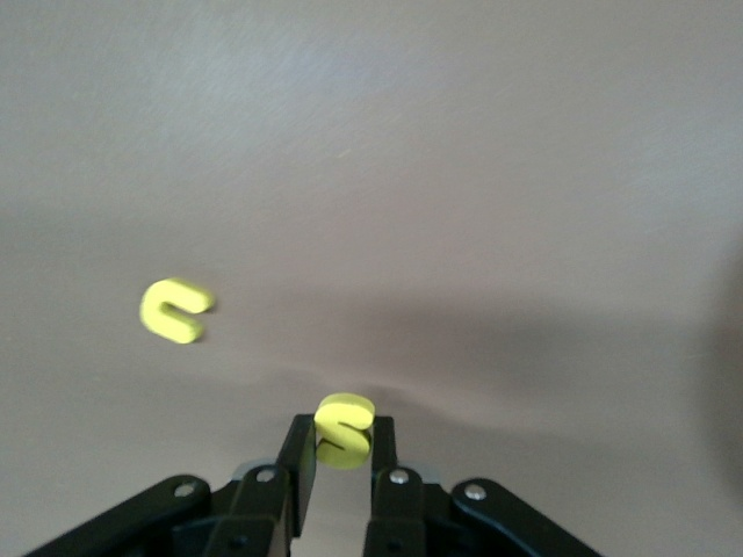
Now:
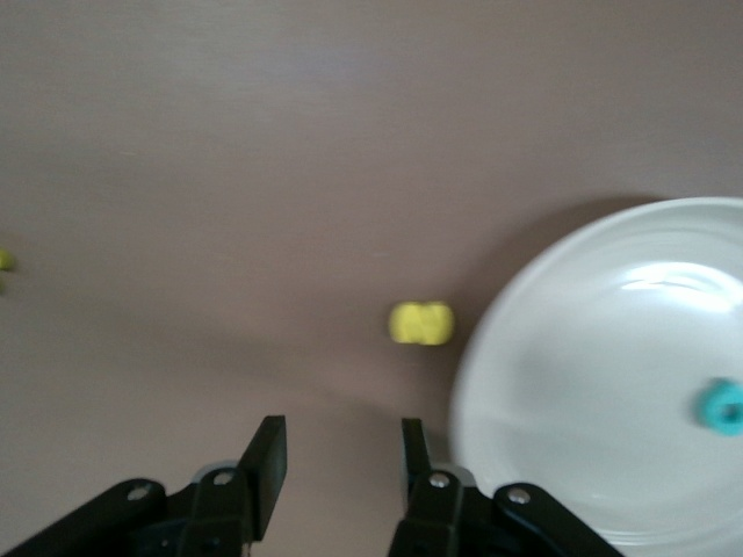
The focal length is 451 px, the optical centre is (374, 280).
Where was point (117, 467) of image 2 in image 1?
[355, 526]
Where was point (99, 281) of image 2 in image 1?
[321, 309]
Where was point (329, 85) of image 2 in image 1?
[584, 34]
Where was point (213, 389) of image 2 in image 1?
[465, 419]
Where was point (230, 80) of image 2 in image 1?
[465, 47]
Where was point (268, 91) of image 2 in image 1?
[511, 52]
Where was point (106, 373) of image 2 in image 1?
hidden
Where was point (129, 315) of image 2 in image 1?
[360, 344]
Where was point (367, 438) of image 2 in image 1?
[655, 452]
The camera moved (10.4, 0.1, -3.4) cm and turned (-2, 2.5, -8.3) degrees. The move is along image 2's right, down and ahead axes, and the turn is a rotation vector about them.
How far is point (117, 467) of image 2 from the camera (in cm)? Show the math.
Same point in image 1: (355, 526)
Lens distortion: small
Corrected for the turn = (355, 526) rotated by (2, -2.5, 8.3) degrees = (302, 500)
Shift in x = 302 − 117 = 185 px
Pixels from centre = 302 − 374 = -72 px
Depth = (focal length × move right − pixels from centre × move ahead) / shift = (451 × 10.4 − (-72) × (-3.4)) / 185 = (4690.4 − 244.8) / 185 = 4445.6 / 185 = 24.0 cm
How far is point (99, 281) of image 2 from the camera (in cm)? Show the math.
Same point in image 1: (321, 309)
Lens distortion: small
Corrected for the turn = (321, 309) rotated by (2, -2.5, 8.3) degrees = (299, 284)
Shift in x = 299 − 99 = 200 px
Pixels from centre = 299 − 374 = -75 px
Depth = (focal length × move right − pixels from centre × move ahead) / shift = (451 × 10.4 − (-75) × (-3.4)) / 200 = (4690.4 − 255) / 200 = 4435.4 / 200 = 22.2 cm
